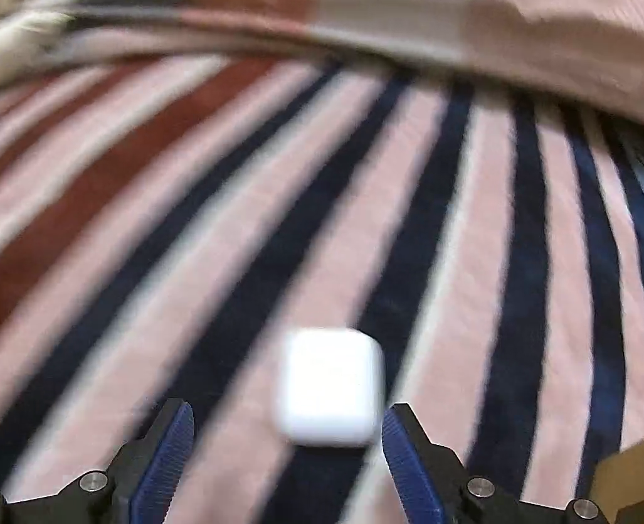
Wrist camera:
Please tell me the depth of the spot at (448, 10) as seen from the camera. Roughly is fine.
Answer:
32 cm
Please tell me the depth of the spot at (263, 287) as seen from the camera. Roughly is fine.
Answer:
20 cm
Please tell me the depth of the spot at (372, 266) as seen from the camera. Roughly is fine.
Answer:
21 cm
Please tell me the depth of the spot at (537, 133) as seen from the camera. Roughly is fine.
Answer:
34 cm
